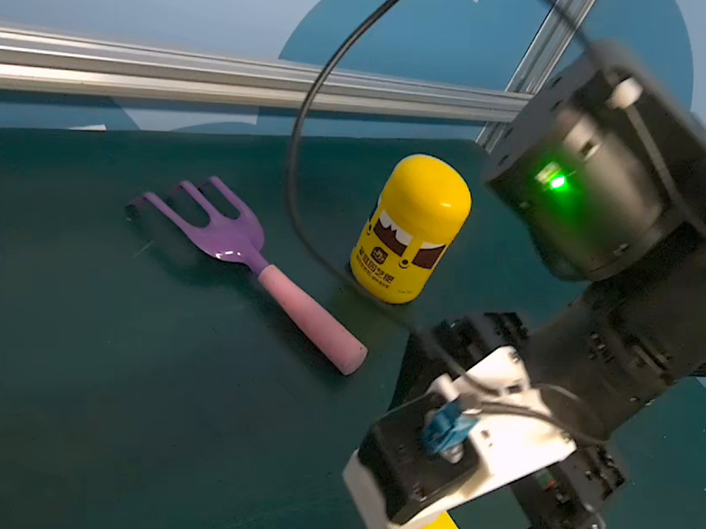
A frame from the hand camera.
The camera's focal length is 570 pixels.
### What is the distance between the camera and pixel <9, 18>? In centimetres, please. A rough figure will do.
45cm

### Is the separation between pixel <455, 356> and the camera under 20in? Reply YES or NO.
YES

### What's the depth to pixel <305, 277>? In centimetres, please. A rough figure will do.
49cm

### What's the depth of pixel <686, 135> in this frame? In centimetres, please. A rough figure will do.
17cm

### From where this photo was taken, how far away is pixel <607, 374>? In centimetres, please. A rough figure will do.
22cm

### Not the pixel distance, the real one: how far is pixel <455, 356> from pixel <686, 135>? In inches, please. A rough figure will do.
5in

